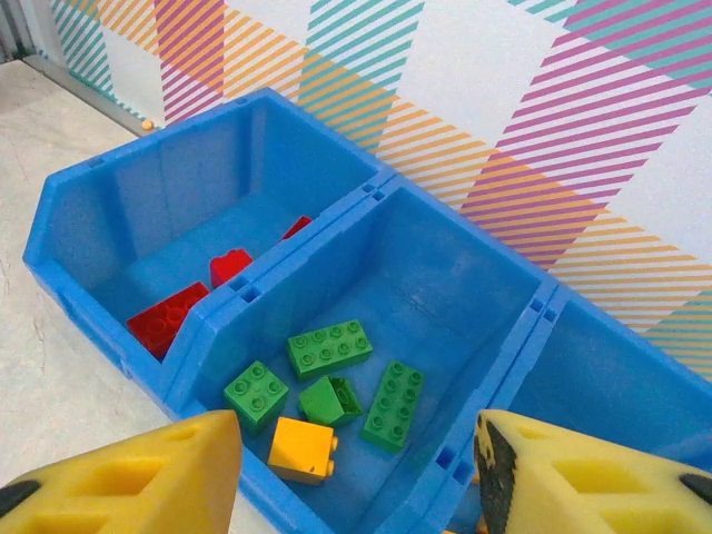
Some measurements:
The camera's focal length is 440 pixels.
Q1. which direction does the small green studded plastic brick @ (386, 427) need to be dragged to reach the red lego @ (226, 266), right or left?
A1. left

Q2. Within the camera frame, is the small green studded plastic brick @ (386, 427) situated up or down from the red lego @ (226, 266)?
A2. down

Q3. Can you confirm whether the small green studded plastic brick @ (386, 427) is wider than 0.062 m?
A3. no

